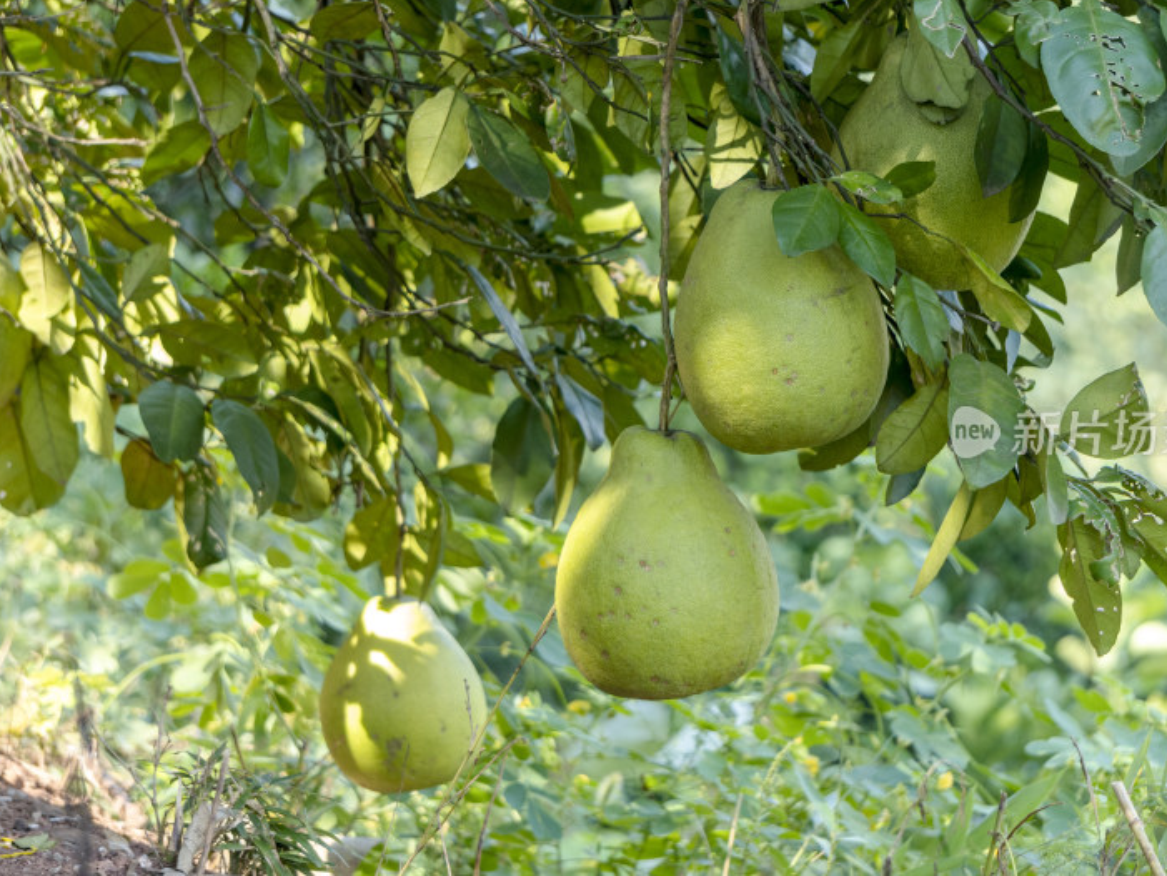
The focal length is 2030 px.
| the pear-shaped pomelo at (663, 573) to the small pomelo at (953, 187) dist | 1 foot |
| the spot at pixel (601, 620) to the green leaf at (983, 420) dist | 1 foot |
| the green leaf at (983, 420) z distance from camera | 4 feet |
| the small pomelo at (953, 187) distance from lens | 5 feet |
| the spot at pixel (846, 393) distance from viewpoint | 4 feet |
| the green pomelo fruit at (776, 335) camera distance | 4 feet |
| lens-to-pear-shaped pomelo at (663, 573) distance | 5 feet |
